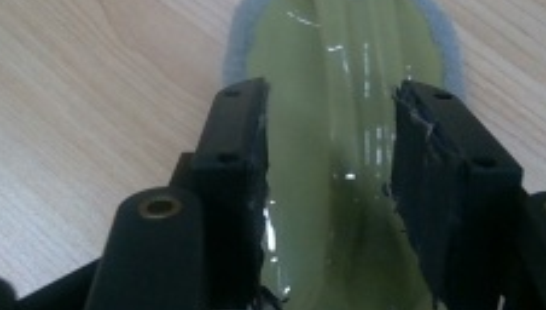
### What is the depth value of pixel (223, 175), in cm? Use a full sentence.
In camera coordinates, pixel (223, 175) has a depth of 7.6 centimetres.

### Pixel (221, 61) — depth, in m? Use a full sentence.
Seen from the camera, pixel (221, 61) lies at a depth of 0.194 metres.

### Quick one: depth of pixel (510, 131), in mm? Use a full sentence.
Pixel (510, 131) appears at a camera distance of 186 millimetres.

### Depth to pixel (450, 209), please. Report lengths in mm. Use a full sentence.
Measured from the camera, pixel (450, 209) is 78 millimetres away.

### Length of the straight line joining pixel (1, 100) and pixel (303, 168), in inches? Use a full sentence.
Measured in 3D, the distance from pixel (1, 100) to pixel (303, 168) is 4.8 inches.

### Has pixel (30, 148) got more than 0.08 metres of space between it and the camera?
yes

